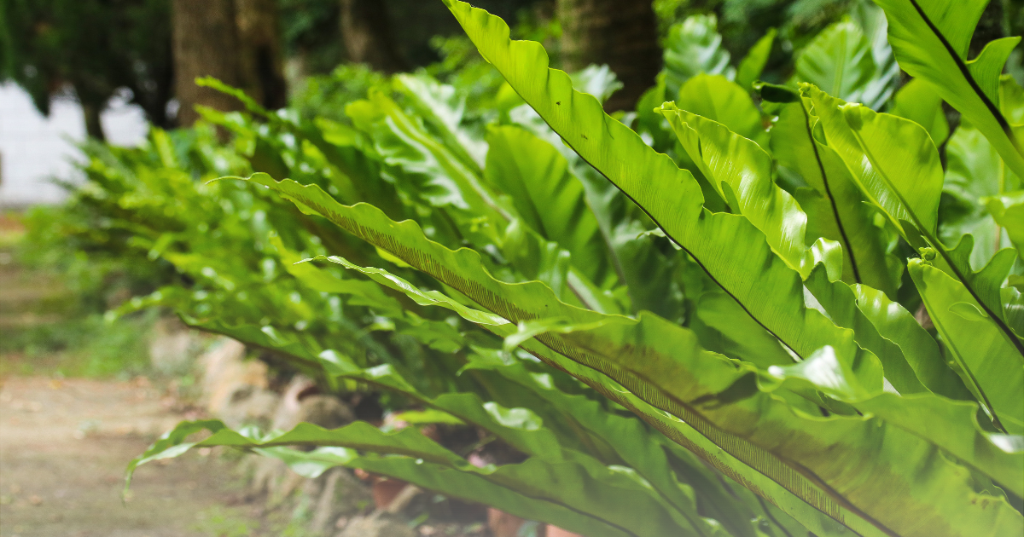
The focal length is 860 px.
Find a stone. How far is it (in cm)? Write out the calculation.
Position in the image: (311, 407)
Opposite edges: (281, 403), (354, 414)
Size in pixels = √((354 − 281)² + (414 − 403)²) = 74 px
Actual size ≈ 17.9 cm
Distance from the camera = focal length × actual size ÷ size in pixels = 860 × 17.9 ÷ 74 = 208.0 cm
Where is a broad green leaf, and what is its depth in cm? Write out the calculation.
Position in the image: (834, 200)
Opposite edges: (762, 90), (889, 295)
Size in pixels = √((889 − 762)² + (295 − 90)²) = 241 px
Actual size ≈ 27.2 cm
Distance from the camera = focal length × actual size ÷ size in pixels = 860 × 27.2 ÷ 241 = 97.1 cm
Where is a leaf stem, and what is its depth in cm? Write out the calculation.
Position in the image: (830, 196)
Opposite edges: (802, 102), (859, 282)
Size in pixels = √((859 − 802)² + (282 − 102)²) = 189 px
Actual size ≈ 21.4 cm
Distance from the camera = focal length × actual size ÷ size in pixels = 860 × 21.4 ÷ 189 = 97.4 cm
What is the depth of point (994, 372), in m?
0.772
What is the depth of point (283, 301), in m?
1.630
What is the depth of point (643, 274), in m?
1.179
